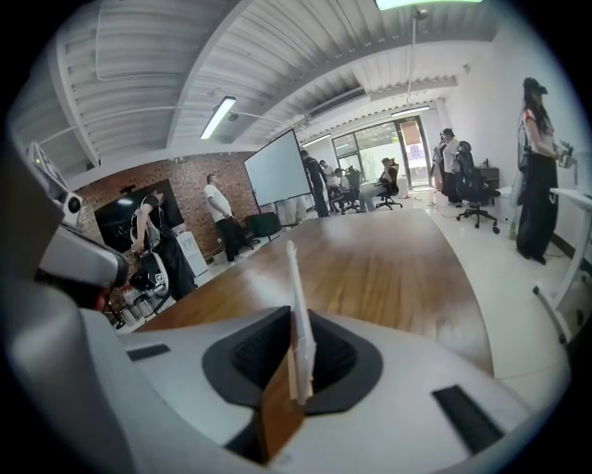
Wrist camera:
[INFO] depth reading for the point at (x=401, y=315): 14.8 centimeters
[INFO] depth reading for the point at (x=322, y=230): 57.8 centimeters
[INFO] depth reading for the point at (x=316, y=123): 322.7 centimeters
[INFO] depth reading for the point at (x=266, y=203): 250.0 centimeters
[INFO] depth reading for the point at (x=222, y=294): 31.6 centimeters
